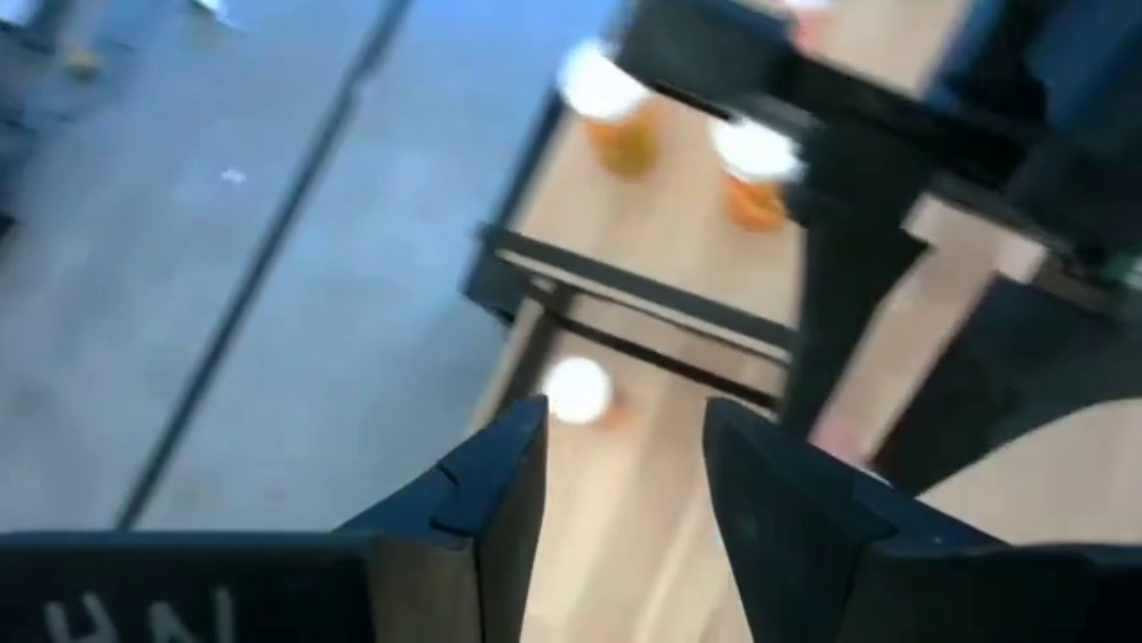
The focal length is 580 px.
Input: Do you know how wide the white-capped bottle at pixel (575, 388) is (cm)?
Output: 5.0
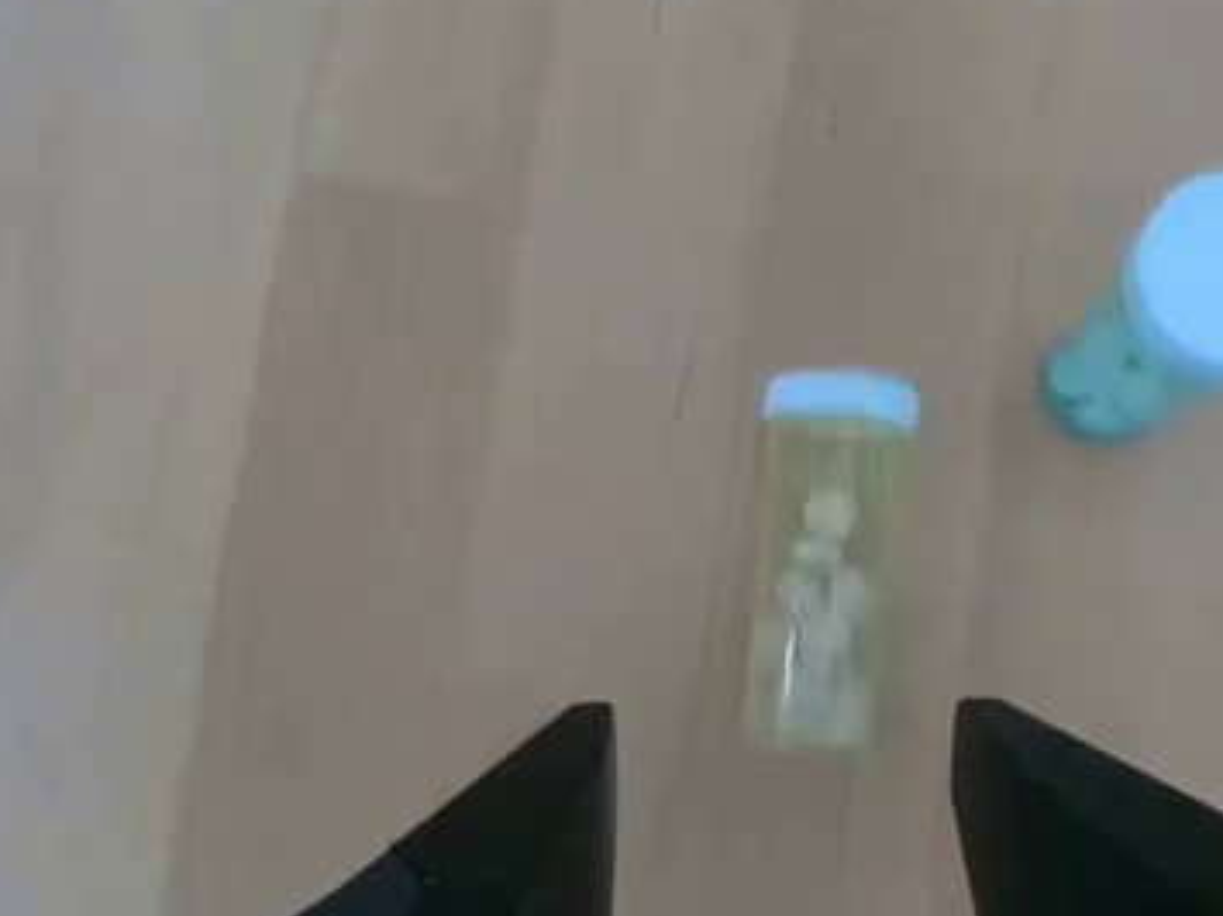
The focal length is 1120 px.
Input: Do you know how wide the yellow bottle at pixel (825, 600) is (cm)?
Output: 2.5
